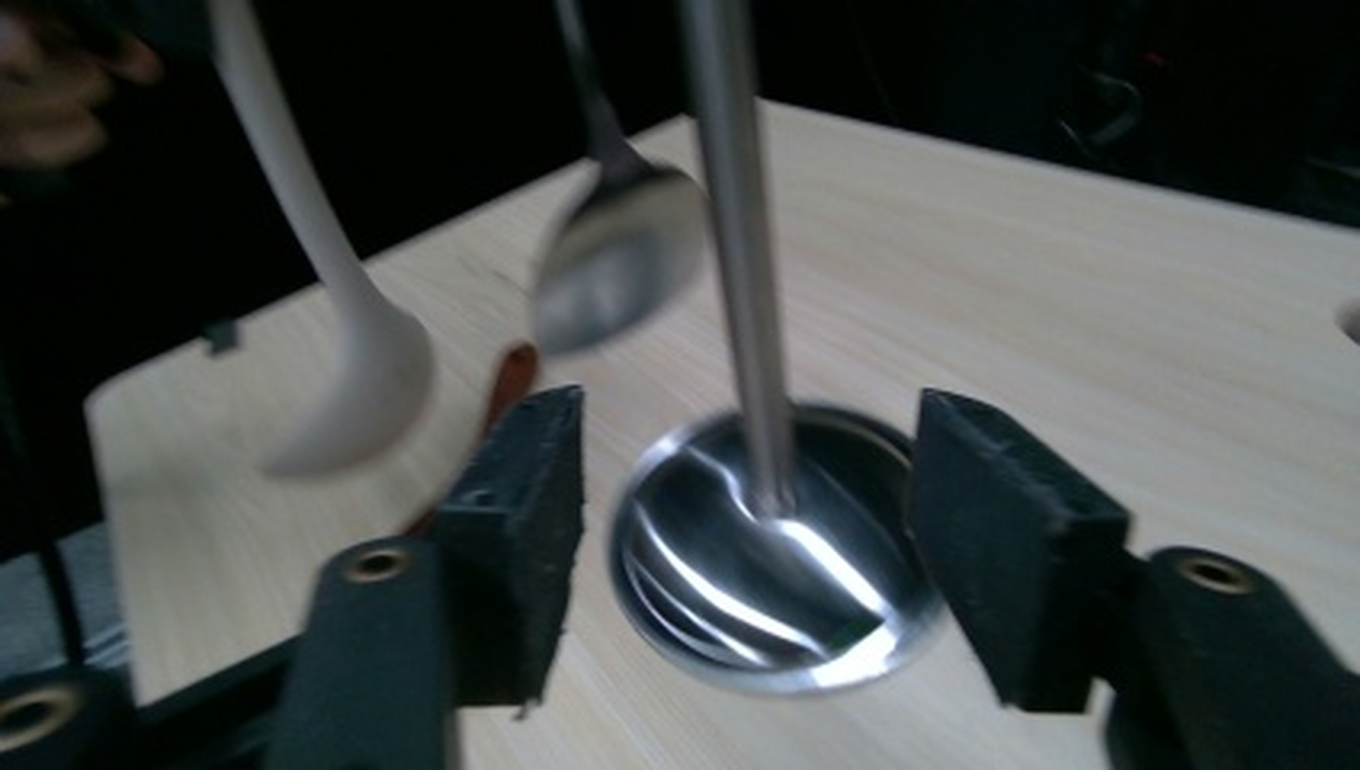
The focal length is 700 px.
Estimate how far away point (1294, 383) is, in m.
0.309
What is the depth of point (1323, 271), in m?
0.362
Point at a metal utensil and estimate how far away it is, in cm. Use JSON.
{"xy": [627, 248], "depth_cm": 24.8}
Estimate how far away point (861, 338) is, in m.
0.381
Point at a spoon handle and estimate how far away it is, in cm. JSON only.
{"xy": [716, 101], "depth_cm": 17.6}
